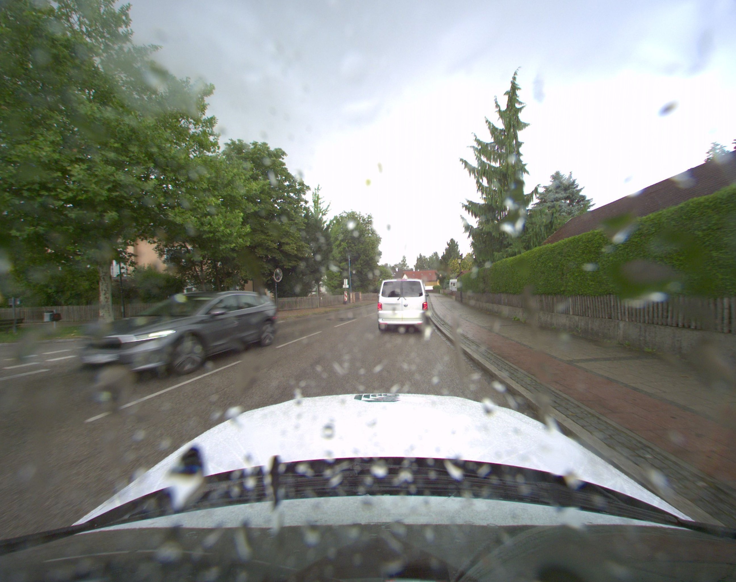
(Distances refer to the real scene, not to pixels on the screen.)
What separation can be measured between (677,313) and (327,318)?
13621 millimetres

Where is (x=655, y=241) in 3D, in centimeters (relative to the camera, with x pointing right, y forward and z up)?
(527, 515, 88)

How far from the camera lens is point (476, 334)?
326 inches

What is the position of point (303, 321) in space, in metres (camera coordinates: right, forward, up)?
(-3.58, 14.07, -1.63)

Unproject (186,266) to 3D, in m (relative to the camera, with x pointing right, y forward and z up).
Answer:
(-12.02, 17.78, 1.44)

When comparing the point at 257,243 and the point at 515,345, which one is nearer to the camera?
the point at 515,345

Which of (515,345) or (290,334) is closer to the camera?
(515,345)

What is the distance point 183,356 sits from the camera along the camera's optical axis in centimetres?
540

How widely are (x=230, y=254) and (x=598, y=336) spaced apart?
52.2ft

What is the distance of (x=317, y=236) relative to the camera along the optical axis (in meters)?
21.5

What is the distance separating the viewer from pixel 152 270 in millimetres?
20263

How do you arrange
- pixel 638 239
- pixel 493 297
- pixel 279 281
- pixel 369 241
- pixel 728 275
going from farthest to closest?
pixel 369 241
pixel 279 281
pixel 493 297
pixel 638 239
pixel 728 275

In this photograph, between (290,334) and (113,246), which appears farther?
(113,246)

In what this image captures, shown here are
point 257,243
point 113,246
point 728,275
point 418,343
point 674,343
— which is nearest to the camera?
point 728,275

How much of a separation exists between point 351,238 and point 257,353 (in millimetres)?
35252

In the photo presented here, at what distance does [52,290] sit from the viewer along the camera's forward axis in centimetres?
1498

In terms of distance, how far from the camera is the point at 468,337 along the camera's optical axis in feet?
26.0

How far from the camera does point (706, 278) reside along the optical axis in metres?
4.36

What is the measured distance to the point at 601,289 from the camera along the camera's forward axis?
6484 millimetres

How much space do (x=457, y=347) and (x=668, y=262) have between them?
170 inches

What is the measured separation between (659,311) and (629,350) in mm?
876

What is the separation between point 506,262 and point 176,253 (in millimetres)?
19046

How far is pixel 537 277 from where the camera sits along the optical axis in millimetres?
9221
